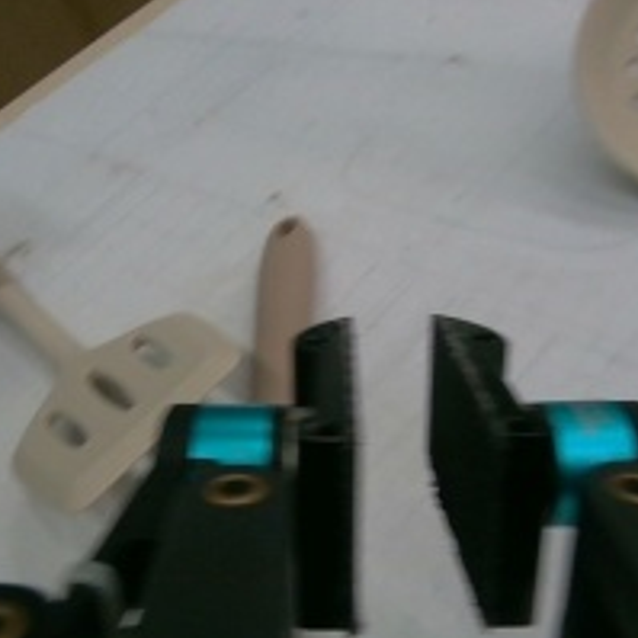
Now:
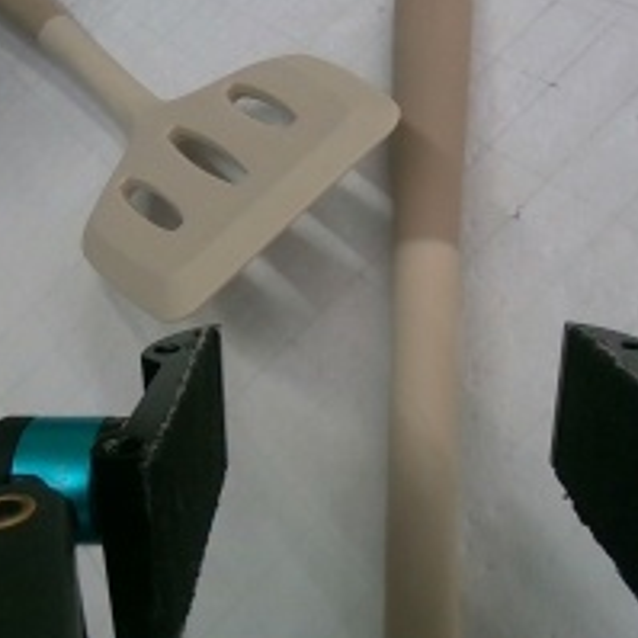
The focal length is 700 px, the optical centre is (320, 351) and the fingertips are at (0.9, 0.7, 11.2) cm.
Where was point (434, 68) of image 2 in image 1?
[285, 319]
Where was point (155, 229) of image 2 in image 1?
[66, 448]
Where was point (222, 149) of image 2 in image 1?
[122, 385]
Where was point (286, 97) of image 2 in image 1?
[171, 345]
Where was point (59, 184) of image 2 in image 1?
out of view
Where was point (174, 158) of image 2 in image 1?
[88, 393]
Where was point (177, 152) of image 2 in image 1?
[91, 388]
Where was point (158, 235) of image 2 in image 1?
[68, 452]
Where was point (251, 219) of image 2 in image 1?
[134, 436]
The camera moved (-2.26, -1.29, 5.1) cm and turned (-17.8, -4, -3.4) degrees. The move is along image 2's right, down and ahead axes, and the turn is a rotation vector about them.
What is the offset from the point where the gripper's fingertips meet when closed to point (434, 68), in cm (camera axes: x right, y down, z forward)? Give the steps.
Same point in image 1: (285, 319)
Lens distortion: small
Without the rotation = (285, 319) rotated by (17.8, 4, 3.4) degrees = (342, 90)
Disparity in x = 342 − 434 = -92 px
Pixels from centre = 342 − 320 = 22 px
Depth = (focal length × move right − pixels from centre × move ahead) ÷ disparity = (700 × (-2.26) − 22 × 5.1) ÷ (-92) = (-1582 − 112.2) ÷ (-92) = -1694.2 ÷ (-92) = 18.4 cm
Right of the camera = (x − centre x) × depth ÷ focal length = (434 − 320) × 18.4 ÷ 700 = 3.0 cm
Down from the camera = (y − centre y) × depth ÷ focal length = (68 − 351) × 18.4 ÷ 700 = -7.4 cm
From the fingertips = (right, down, depth) − fingertips = (3.0, -7.4, 18.4) − (0.9, 0.7, 11.2) = (2.1, -8.1, 7.2) cm
Between the fingers? no
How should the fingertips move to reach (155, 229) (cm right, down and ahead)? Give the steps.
Same point in image 1: (66, 448)
Lens distortion: small, but the shift is too small to rely on once the turn is undone
Estimated depth ≈ 15.4 cm
Right of the camera = (x − centre x) × depth ÷ focal length = (155 − 320) × 15.4 ÷ 700 = -3.6 cm
Down from the camera = (y − centre y) × depth ÷ focal length = (229 − 351) × 15.4 ÷ 700 = -2.7 cm
From the fingertips = (right, down, depth) − fingertips = (-3.6, -2.7, 15.4) − (0.9, 0.7, 11.2) = (-4.5, -3.4, 4.2) cm
Between the fingers? no
